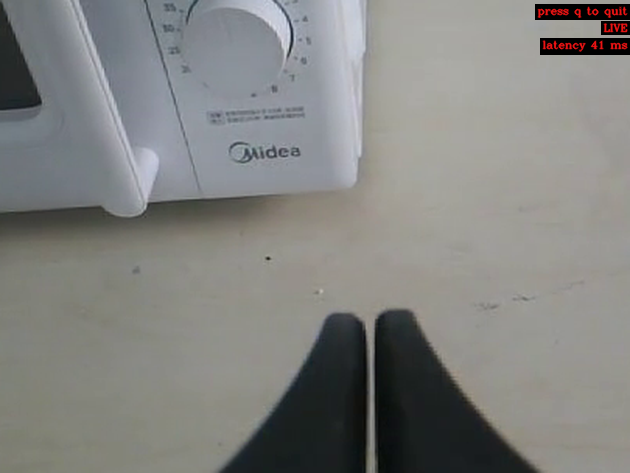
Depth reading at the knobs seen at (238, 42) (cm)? About 32.4 cm.
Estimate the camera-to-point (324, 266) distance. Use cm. About 38.7 cm.
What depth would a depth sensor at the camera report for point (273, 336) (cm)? About 35.8 cm.
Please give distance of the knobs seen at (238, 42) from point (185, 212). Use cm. About 13.6 cm.
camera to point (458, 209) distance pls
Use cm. About 40.6 cm.
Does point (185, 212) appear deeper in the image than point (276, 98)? Yes.
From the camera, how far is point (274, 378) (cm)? About 34.0 cm.
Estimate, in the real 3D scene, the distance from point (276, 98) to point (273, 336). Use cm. About 11.0 cm.
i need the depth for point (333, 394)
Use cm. About 9.1 cm.
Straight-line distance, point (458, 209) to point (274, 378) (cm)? About 13.7 cm.
